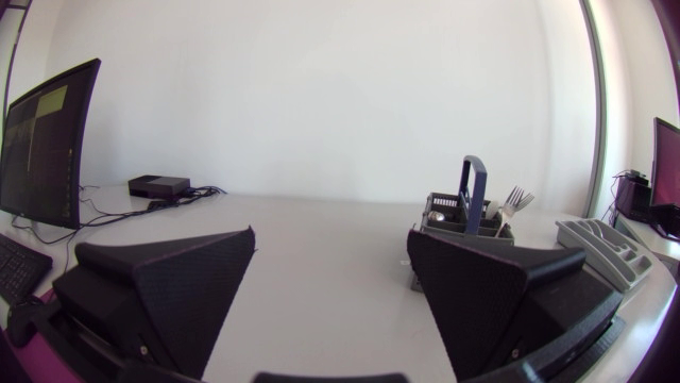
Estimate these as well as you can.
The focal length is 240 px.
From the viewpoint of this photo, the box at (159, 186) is six hundred sixty millimetres away.
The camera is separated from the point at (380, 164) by seven hundred ninety-one millimetres.
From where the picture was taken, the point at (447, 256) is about seventy millimetres away.
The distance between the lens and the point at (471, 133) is seven hundred fifty-nine millimetres.
